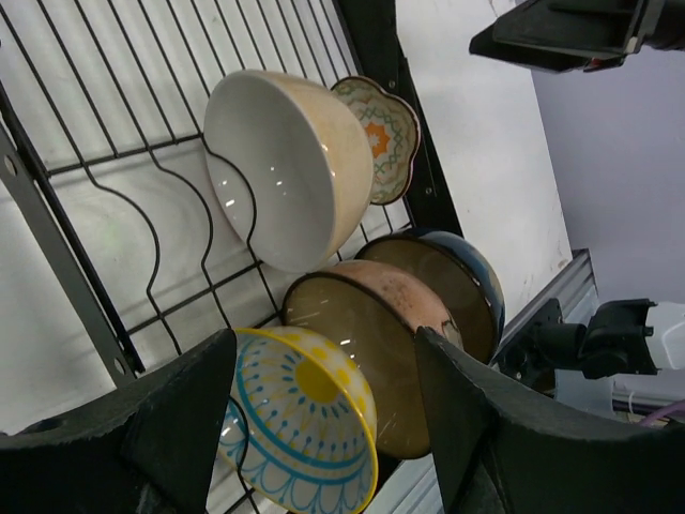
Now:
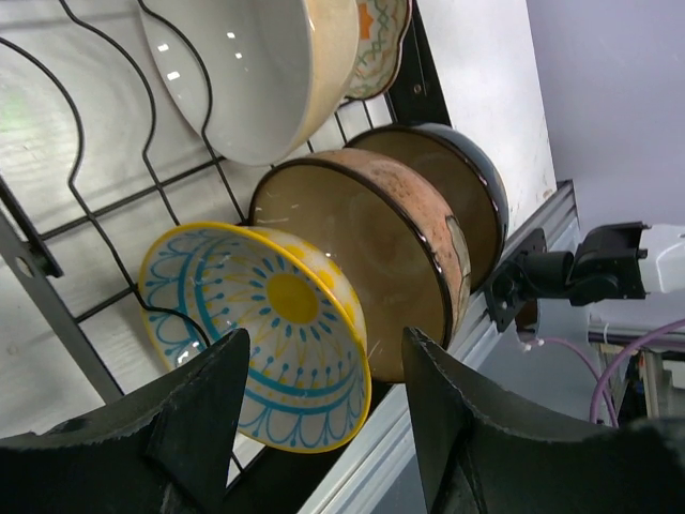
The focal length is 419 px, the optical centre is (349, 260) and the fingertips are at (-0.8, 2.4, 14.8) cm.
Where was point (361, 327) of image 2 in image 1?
[371, 416]
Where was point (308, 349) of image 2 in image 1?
[328, 425]
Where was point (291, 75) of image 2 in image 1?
[321, 196]
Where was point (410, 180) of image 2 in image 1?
[413, 293]
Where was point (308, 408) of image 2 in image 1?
[327, 479]
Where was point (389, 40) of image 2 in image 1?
[403, 155]
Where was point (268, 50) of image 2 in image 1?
[302, 177]
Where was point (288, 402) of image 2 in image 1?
[310, 472]
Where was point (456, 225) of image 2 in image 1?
[452, 328]
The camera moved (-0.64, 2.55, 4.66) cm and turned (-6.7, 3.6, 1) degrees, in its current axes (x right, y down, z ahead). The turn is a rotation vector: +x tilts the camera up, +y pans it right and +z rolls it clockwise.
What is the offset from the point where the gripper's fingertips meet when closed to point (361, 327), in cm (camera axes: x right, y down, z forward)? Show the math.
In image 1: (371, 416)
Lens distortion: small
Without the rotation = (371, 416) rotated by (6.7, -3.6, -1) degrees = (347, 362)
Disparity in y = 362 - 327 = 35 px
Pixels from centre = 362 - 260 = 102 px
Depth = (focal length * move down - pixels from centre * move ahead) / disparity = (419 * 2.55 - 102 * 4.66) / 35 = (1068.45 - 475.32) / 35 = 593.13 / 35 = 16.9 cm
Right of the camera = (x - centre x) * depth / focal length = (361 - 349) * 16.9 / 419 = 0.5 cm
Down from the camera = (y - centre y) * depth / focal length = (327 - 260) * 16.9 / 419 = 2.7 cm
From the fingertips = (right, down, depth) - fingertips = (0.5, 2.7, 16.9) - (-0.8, 2.4, 14.8) = (1.3, 0.3, 2.1) cm
If I closed now, would that point be between the fingertips? maybe
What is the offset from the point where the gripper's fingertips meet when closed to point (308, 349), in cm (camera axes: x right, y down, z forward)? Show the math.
In image 1: (328, 425)
Lens distortion: small
Without the rotation = (328, 425) rotated by (6.7, -3.6, -1) degrees = (305, 372)
Disparity in y = 372 - 349 = 23 px
Pixels from centre = 372 - 260 = 112 px
Depth = (focal length * move down - pixels from centre * move ahead) / disparity = (419 * 2.55 - 112 * 4.66) / 23 = (1068.45 - 521.92) / 23 = 546.53 / 23 = 23.8 cm
Right of the camera = (x - centre x) * depth / focal length = (308 - 349) * 23.8 / 419 = -2.3 cm
Down from the camera = (y - centre y) * depth / focal length = (349 - 260) * 23.8 / 419 = 5.1 cm
From the fingertips = (right, down, depth) - fingertips = (-2.3, 5.1, 23.8) - (-0.8, 2.4, 14.8) = (-1.5, 2.7, 9.0) cm
If I closed now, would that point be between the fingertips? no
